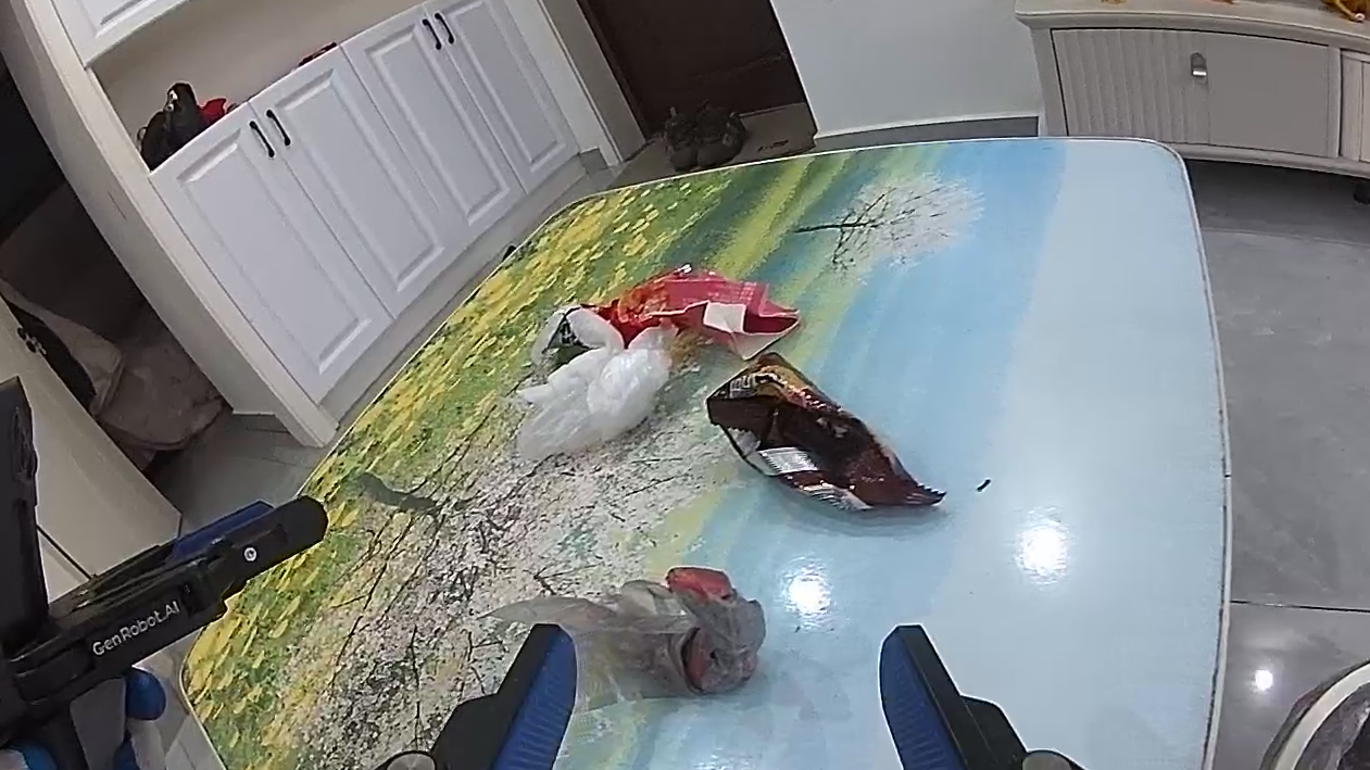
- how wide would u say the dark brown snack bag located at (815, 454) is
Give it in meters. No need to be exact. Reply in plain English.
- My estimate is 0.04 meters.
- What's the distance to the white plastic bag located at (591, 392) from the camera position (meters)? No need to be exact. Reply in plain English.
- Depth: 0.32 meters.
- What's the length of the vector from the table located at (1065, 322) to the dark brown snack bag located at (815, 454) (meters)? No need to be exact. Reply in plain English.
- I get 0.14 meters.
